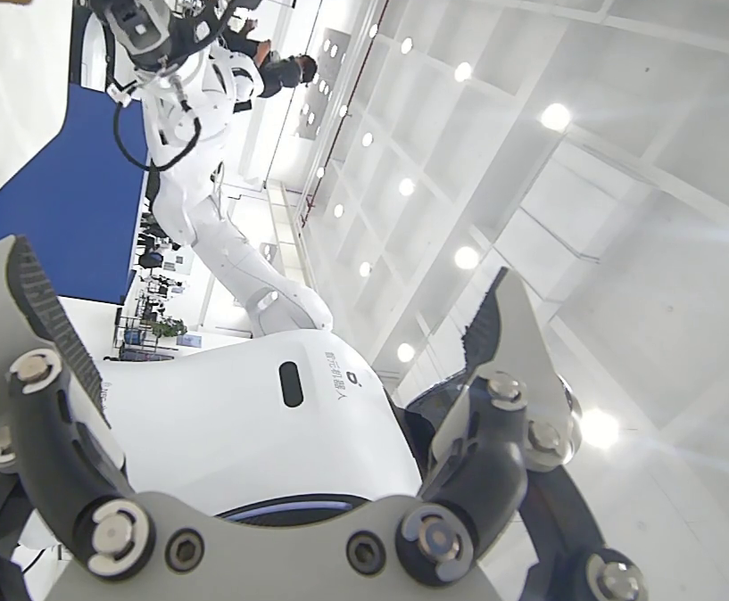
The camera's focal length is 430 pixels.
I'd like the distance from the camera to point (149, 440). Reply in plain English.
Along the camera's viewing axis, point (149, 440) is 0.46 m out.
Check: point (530, 102) nearer than 11 m to camera?
Yes
Would you say point (660, 463) sits under 5.7 m away from the camera?
Yes
Distance from camera to point (539, 273) minus distance to point (711, 559): what is it? Reply in plain English.
With point (711, 559) set to zero depth, point (539, 273) sits at 1.48 m.
How far back from the lens is point (700, 102)? Reply in plain English.
The distance from the camera to point (700, 102) is 4.00 m.
